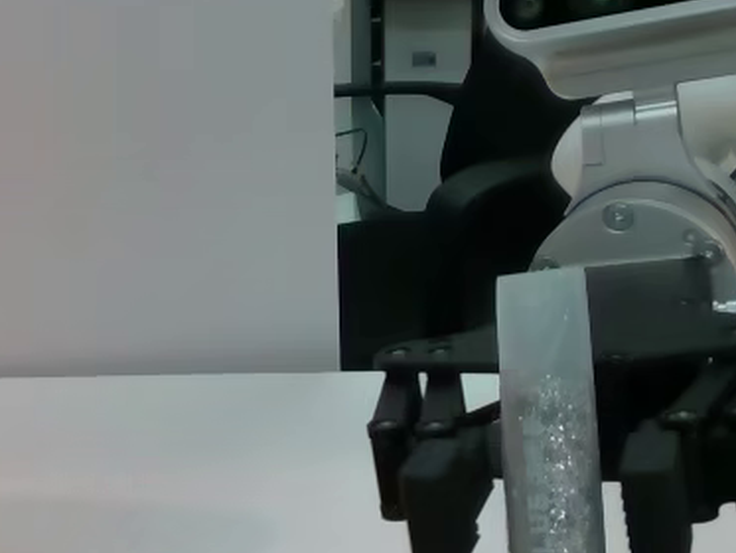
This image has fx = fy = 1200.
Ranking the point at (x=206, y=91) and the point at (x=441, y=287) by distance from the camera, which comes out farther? point at (x=441, y=287)
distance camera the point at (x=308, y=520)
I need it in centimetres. 56.4
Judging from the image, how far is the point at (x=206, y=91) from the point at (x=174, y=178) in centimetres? 5.5
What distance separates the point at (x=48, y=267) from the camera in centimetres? 70.7
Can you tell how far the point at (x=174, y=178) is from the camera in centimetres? 69.5
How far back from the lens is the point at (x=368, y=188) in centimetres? 245.9
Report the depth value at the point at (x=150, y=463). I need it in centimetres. 61.5
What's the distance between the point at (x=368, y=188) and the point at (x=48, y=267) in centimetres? 177.1
